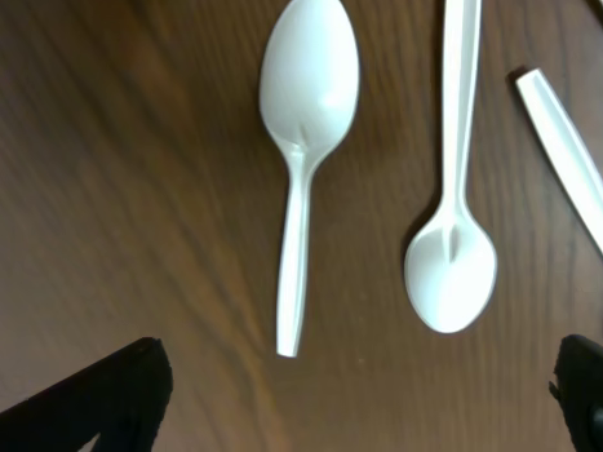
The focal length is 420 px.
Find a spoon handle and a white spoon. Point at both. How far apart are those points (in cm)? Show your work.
Spoon handle: pixel (570, 156), depth ≈ 15.4 cm
White spoon: pixel (452, 256), depth ≈ 17.8 cm
Gap in the image plane ≈ 5.4 cm
Depth gap = 17.8 - 15.4 = 2.4 cm
Straight-line distance = √(gap in the image plane² + depth gap²) = √(5.4² + 2.4²) = 5.9 cm
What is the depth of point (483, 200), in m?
0.168
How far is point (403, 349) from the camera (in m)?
0.206
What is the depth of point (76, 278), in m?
0.225
